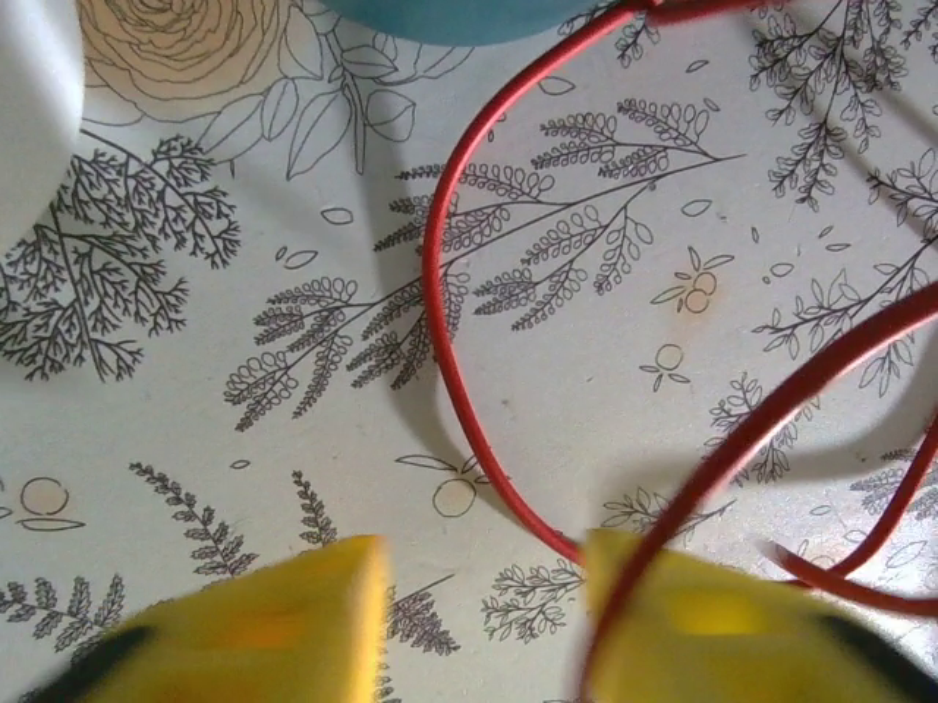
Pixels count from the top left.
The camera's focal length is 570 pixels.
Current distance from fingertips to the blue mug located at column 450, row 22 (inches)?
About 3.3 inches.
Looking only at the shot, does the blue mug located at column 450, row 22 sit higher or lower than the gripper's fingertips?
Higher.
